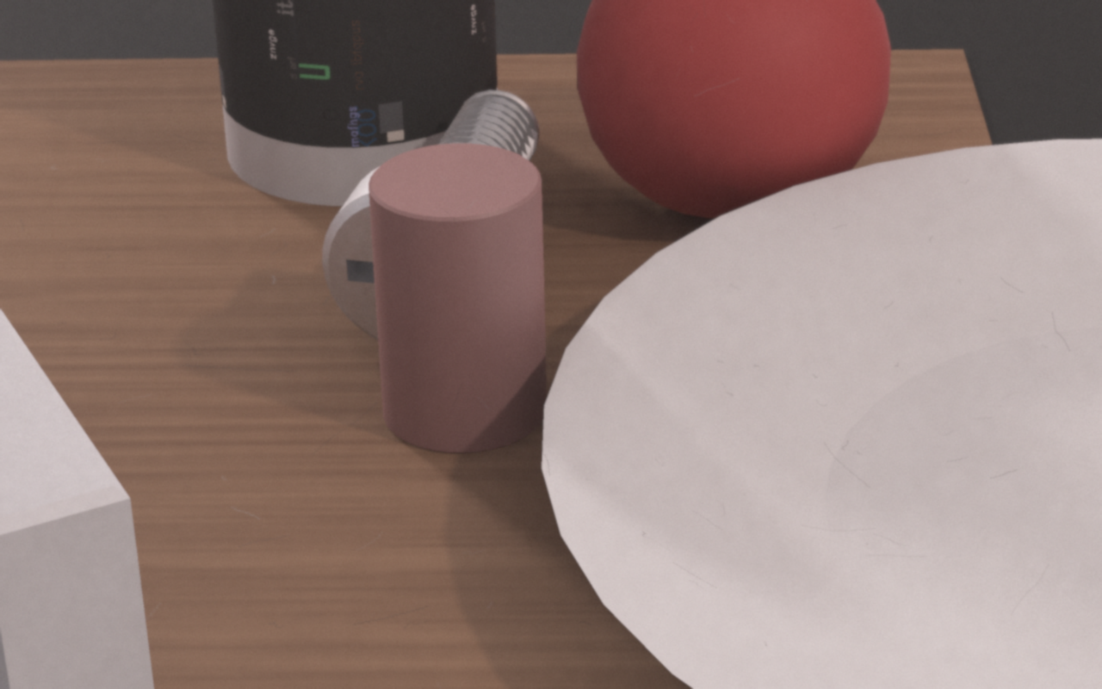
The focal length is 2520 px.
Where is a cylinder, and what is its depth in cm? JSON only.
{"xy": [460, 296], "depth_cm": 47.5}
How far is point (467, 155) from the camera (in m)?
0.490
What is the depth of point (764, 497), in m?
0.463
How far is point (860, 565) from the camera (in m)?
0.450
